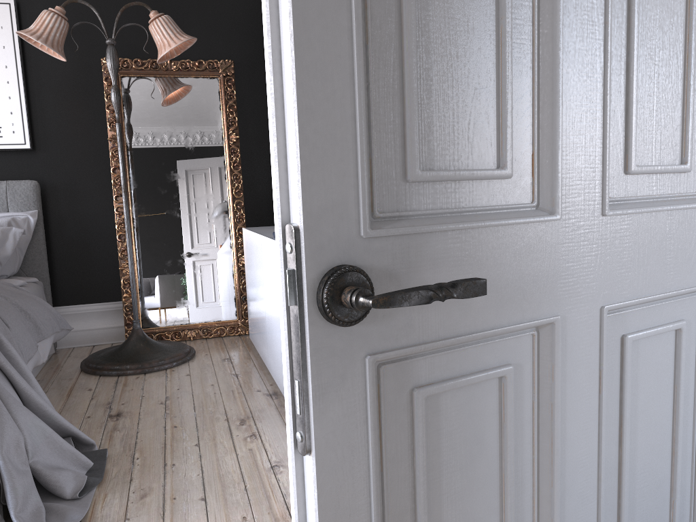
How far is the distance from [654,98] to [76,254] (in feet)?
14.6

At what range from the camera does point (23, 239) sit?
171 inches

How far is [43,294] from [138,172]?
3.71 feet

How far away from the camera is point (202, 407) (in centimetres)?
325

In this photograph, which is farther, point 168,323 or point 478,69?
point 168,323

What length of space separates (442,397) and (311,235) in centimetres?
34

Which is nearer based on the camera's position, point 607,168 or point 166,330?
point 607,168

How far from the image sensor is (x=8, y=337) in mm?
3016

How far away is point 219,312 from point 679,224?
407 cm

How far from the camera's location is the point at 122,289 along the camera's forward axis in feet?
15.2

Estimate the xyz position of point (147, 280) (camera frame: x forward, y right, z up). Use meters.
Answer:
(4.68, -1.56, -0.06)

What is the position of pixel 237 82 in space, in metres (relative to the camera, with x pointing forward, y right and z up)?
(4.86, -0.89, 1.54)

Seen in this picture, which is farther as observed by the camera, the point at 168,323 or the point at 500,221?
the point at 168,323

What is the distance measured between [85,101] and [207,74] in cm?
94

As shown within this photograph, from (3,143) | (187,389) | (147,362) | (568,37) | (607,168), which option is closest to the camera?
(568,37)

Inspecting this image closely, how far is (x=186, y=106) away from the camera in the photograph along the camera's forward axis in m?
4.72

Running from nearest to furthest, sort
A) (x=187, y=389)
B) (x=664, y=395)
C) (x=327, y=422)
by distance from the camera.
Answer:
1. (x=327, y=422)
2. (x=664, y=395)
3. (x=187, y=389)

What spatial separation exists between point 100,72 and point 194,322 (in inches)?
80.2

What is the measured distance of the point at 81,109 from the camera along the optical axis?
4564 mm

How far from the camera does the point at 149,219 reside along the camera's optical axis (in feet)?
15.3

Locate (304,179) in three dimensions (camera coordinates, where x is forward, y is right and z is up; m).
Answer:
(0.73, -0.05, 0.11)

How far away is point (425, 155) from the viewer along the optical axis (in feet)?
2.77

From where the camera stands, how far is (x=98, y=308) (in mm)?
4748
